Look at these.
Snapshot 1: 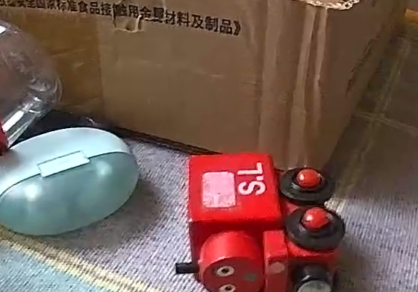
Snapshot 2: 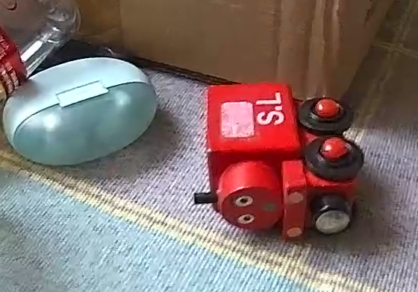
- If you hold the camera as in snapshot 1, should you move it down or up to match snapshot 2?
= down
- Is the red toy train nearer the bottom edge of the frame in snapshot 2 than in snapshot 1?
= no
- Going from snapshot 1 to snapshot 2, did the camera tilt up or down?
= down
